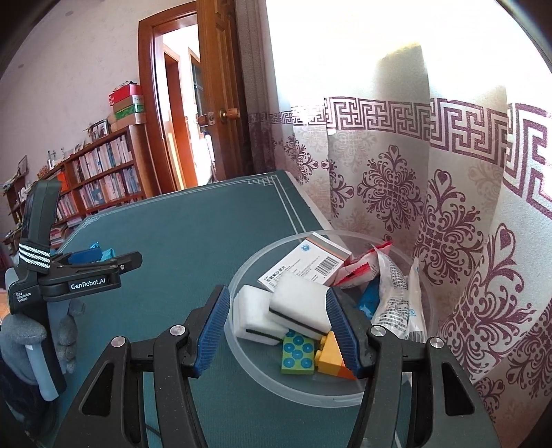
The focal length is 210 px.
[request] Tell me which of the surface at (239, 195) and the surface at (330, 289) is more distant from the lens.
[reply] the surface at (239, 195)
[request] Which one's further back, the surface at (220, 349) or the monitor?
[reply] I don't see a monitor.
